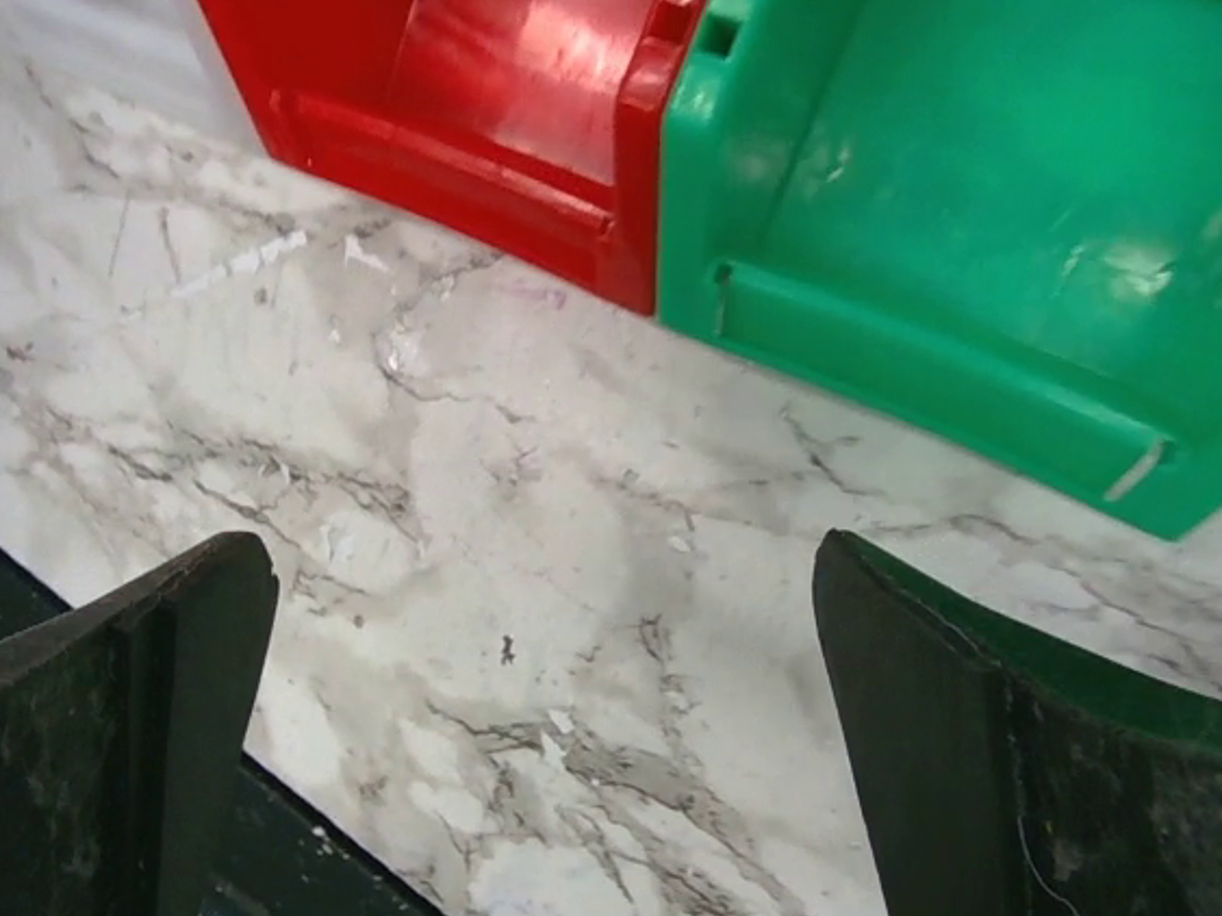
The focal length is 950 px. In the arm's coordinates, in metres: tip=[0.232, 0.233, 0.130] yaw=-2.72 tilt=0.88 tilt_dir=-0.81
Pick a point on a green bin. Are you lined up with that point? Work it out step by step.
Green bin: at (1058, 166)
Going straight down, the gripper lands at: (715, 476)
Offset right in the image ≈ 0.082 m
Offset up in the image ≈ 0.075 m
Image right, in the arm's axes = (cos(yaw), sin(yaw)) = (cos(-2.72), sin(-2.72)) = (-0.912, -0.409)
Image up, in the arm's axes = (-sin(yaw), cos(yaw)) = (0.409, -0.912)
Move = offset right × image right + offset up × image up = 0.082 × (-0.912, -0.409) + 0.075 × (0.409, -0.912) = (-0.044, -0.102) m
Target = tip + move = (0.232, 0.233) + (-0.044, -0.102) = (0.188, 0.131) m
Length of the move = √((-0.044)² + (-0.102)²) = 0.111 m
Lined up (within 0.02 m)? 0.111 ≥ 0.02, so no
